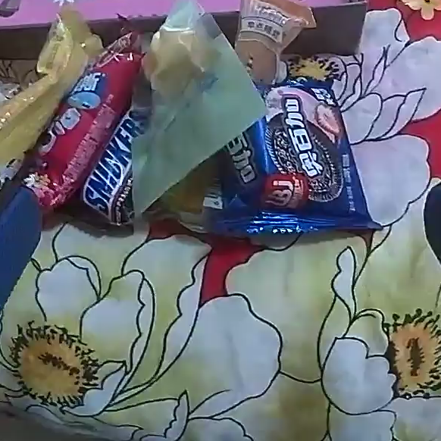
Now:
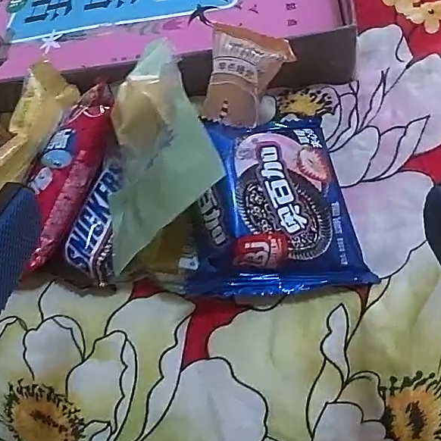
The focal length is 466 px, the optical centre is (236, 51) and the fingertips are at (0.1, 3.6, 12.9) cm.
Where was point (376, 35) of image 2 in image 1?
[377, 17]
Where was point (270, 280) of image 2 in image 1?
[288, 220]
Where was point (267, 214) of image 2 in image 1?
[291, 157]
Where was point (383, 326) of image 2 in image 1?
[386, 268]
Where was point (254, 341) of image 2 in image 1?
[270, 279]
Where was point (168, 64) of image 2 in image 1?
[201, 17]
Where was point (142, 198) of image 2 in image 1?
[175, 139]
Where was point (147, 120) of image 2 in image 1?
[182, 67]
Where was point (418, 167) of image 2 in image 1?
[415, 132]
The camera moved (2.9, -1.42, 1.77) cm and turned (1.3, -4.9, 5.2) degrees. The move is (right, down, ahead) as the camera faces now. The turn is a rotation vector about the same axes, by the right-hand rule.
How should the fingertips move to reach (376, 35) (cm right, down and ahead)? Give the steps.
In image 1: (377, 17)
Lens distortion: small
Corrected for the turn = (377, 17) rotated by (-1.3, 4.9, -5.2) degrees = (418, 12)
Disparity in x = 418 - 376 = 42 px
Pixels from centre = 418 - 236 = 182 px
Depth = (focal length · move right - pixels from centre · move ahead) / disparity = (466 · 2.9 - 182 · 1.77) / 42 = (1351.4 - 322.14) / 42 = 1029.26 / 42 = 24.5 cm
Right of the camera ≈ 7.6 cm
Down from the camera ≈ -0.8 cm
From the fingertips = (right, down, depth) - fingertips = (7.6, -0.8, 24.5) - (0.1, 3.6, 12.9) = (7.5, -4.4, 11.6) cm
Is that point where the fingertips would close? no
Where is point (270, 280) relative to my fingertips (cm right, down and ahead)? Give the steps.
In image 1: (288, 220)
Lens distortion: large, but it has little effect on this depth
Corrected for the turn = (288, 220) rotated by (-1.3, 4.9, -5.2) degrees = (345, 227)
Disparity in x = 345 - 270 = 75 px
Pixels from centre = 345 - 236 = 109 px
Depth = (focal length · move right - pixels from centre · move ahead) / disparity = (466 · 2.9 - 109 · 1.77) / 75 = (1351.4 - 192.93) / 75 = 1158.47 / 75 = 15.4 cm
Right of the camera ≈ 1.2 cm
Down from the camera ≈ 8.3 cm
From the fingertips = (right, down, depth) - fingertips = (1.2, 8.3, 15.4) - (0.1, 3.6, 12.9) = (1.1, 4.7, 2.5) cm
Is that point where the fingertips would close? no
